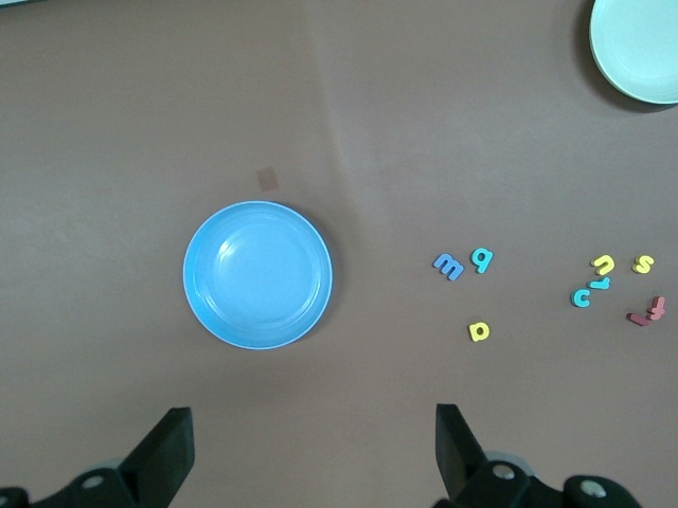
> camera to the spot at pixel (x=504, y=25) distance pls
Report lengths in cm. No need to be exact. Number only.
54
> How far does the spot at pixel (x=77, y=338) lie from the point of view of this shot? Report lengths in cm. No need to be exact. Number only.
58
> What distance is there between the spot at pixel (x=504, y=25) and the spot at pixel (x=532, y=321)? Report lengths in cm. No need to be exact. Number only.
40
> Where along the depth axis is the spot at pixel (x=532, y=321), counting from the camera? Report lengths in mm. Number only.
569
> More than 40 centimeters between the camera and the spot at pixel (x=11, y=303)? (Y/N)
Y
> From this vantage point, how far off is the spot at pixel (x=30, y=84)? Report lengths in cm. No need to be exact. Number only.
55
